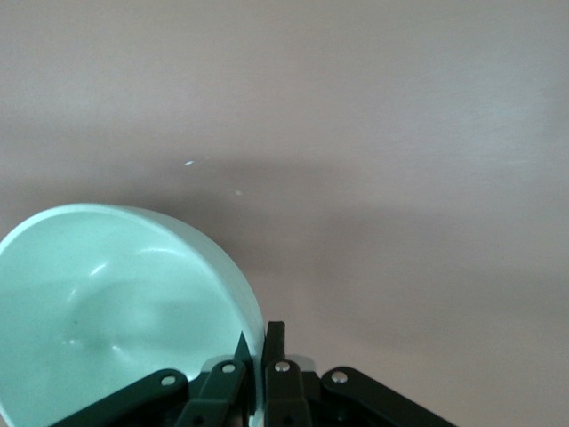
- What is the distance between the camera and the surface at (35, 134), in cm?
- About 37 centimeters.
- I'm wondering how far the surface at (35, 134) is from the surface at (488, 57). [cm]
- About 45 centimeters.
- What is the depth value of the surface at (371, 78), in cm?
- About 29 centimeters.
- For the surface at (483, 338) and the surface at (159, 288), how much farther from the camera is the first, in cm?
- About 12 centimeters.
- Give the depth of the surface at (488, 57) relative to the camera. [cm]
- About 28 centimeters.
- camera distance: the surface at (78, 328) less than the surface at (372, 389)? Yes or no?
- No.
